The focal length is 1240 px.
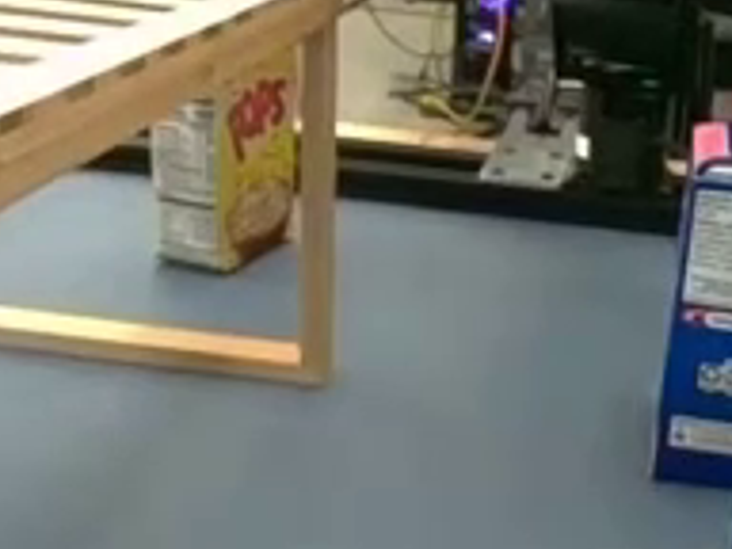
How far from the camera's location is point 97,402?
506 millimetres

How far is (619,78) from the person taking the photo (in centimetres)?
72.1

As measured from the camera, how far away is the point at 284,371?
0.529m

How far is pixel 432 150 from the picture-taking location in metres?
0.812

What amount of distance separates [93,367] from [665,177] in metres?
0.369

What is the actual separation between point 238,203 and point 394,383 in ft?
0.509

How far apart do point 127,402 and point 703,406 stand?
226mm

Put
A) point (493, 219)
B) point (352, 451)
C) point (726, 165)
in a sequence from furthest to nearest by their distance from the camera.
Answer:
point (493, 219) → point (352, 451) → point (726, 165)

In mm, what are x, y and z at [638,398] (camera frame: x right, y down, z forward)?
(118, 53, 521)

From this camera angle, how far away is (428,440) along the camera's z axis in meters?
0.484

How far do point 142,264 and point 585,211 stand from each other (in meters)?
0.261

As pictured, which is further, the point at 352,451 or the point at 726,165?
the point at 352,451

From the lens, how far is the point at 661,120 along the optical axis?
725mm

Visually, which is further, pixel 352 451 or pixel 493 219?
pixel 493 219

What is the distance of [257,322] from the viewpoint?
0.583 m

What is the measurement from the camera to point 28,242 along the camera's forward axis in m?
0.677

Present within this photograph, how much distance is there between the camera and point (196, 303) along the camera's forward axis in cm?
60.6

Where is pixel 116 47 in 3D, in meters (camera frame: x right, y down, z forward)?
(-0.059, -0.054, 0.320)

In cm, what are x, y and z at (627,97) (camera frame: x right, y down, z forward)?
(15.4, -10.3, 72.3)

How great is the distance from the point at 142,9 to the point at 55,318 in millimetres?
228

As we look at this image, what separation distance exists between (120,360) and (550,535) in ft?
0.707

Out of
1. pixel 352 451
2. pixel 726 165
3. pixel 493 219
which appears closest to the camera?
pixel 726 165
